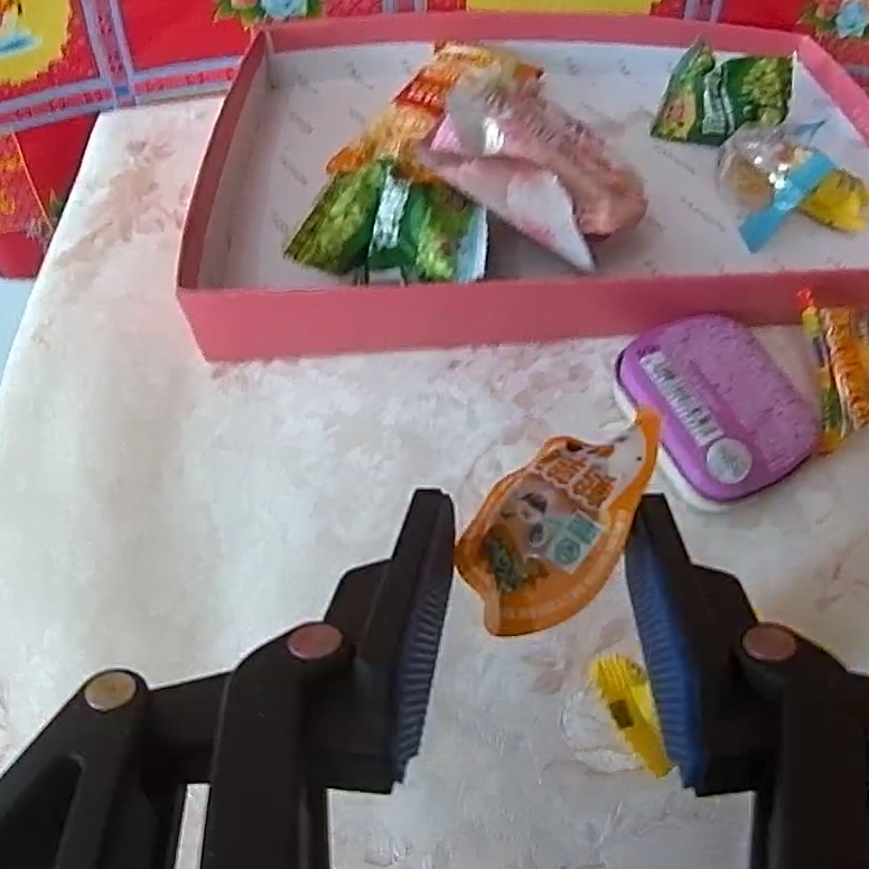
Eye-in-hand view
Compared with the spot now at the image centre, does the small yellow wrapper at column 629, row 699 slip out of the picture later or earlier when the camera turns left?
a. later b. earlier
b. earlier

Approaching the worktop at column 290, row 464 to sweep it apart from the orange pouch at column 551, row 538: come at it from the left or right, in camera terms?
a. right b. left
a. right

With y measured downward from the top of the image, whose center has the higher y number, the small yellow wrapper at column 629, row 699 or the orange pouch at column 551, row 538?
a. the orange pouch b. the small yellow wrapper
b. the small yellow wrapper

Which half of the photo could you skip when looking for the part of the purple tin at column 712, row 404, right or left?
a. left b. right
a. left

Would shoving the small yellow wrapper at column 629, row 699 leftward bring it closer to the middle of the picture?
a. no b. yes
b. yes

Of the statements the orange pouch at column 551, row 538 is nearer or the worktop at column 290, row 464 is nearer, regarding closeness to the lens, which one is an error?
a. the orange pouch is nearer b. the worktop is nearer
b. the worktop is nearer

